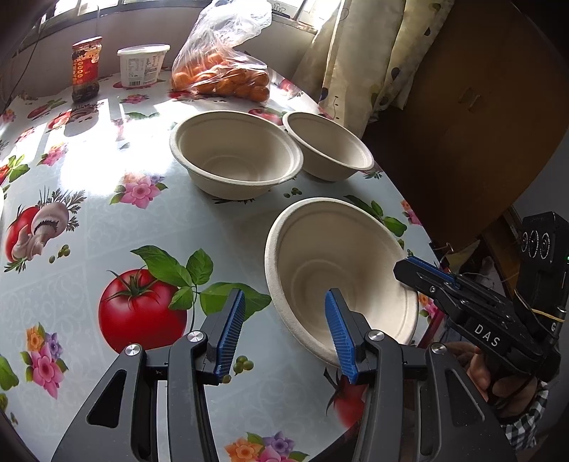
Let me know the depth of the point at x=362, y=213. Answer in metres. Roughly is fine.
0.18 m or so.
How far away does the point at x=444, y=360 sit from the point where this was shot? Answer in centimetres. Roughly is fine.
Looks like 5 cm.
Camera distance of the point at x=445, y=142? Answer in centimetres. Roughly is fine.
I'd estimate 66 cm.
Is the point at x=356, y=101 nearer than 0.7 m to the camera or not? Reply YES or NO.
YES
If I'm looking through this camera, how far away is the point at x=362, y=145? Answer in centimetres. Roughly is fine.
Maybe 29 cm.
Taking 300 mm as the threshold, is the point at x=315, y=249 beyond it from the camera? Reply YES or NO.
NO
